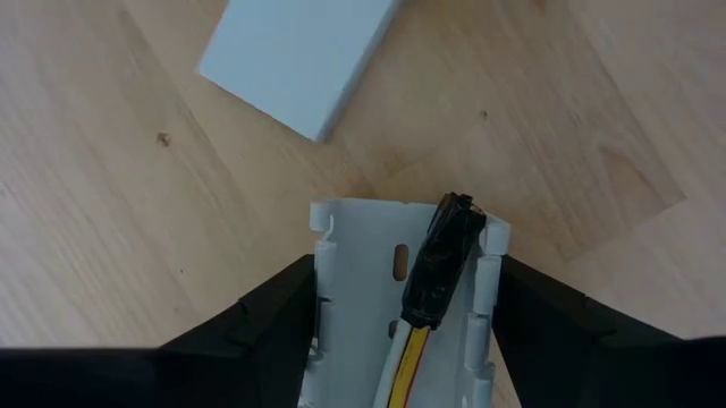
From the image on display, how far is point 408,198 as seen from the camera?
0.424 feet

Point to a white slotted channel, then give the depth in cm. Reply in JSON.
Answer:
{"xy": [374, 282], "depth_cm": 10.0}

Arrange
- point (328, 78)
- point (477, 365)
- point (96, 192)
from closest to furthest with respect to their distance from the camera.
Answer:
point (477, 365) → point (328, 78) → point (96, 192)

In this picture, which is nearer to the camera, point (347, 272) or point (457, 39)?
point (347, 272)

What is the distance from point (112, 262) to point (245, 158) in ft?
0.23

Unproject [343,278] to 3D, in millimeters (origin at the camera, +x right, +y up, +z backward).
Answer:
(-6, -19, -98)

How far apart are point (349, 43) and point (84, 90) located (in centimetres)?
10.7

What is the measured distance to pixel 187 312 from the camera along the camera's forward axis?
0.14m

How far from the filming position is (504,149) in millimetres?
124

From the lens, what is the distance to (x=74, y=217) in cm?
14.7

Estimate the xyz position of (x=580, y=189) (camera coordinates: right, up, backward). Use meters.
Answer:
(0.072, 0.006, -0.122)

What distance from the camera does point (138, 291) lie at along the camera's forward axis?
0.480 feet

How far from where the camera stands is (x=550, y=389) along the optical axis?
0.07 metres

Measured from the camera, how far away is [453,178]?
0.13 metres

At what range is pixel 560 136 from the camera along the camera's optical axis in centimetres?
12.1

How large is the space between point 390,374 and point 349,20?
0.354 ft

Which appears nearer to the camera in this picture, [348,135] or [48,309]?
[348,135]

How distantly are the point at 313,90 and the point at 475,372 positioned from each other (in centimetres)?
9.7
